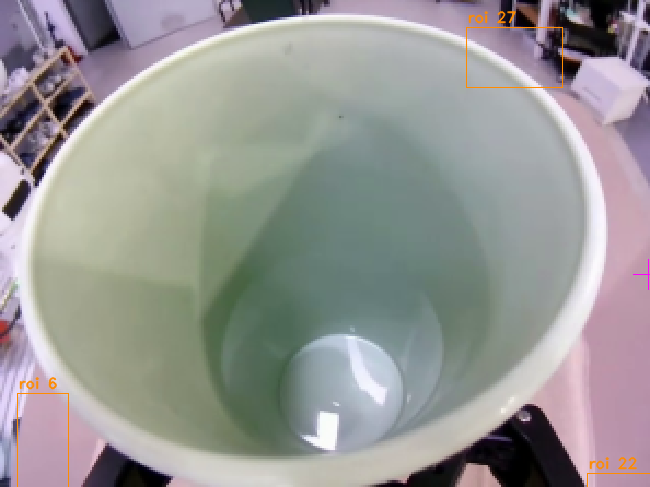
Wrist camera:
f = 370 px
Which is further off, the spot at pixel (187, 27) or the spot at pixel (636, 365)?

The spot at pixel (187, 27)

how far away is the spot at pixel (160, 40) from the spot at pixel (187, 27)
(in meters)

0.31m

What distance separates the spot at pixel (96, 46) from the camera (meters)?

3.66m

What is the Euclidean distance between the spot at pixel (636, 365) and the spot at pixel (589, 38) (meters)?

2.42m

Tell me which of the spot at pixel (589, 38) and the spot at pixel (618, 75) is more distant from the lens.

The spot at pixel (589, 38)

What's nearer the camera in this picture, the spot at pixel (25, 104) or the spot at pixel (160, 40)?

The spot at pixel (25, 104)

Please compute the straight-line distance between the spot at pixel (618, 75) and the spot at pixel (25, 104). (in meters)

3.89m

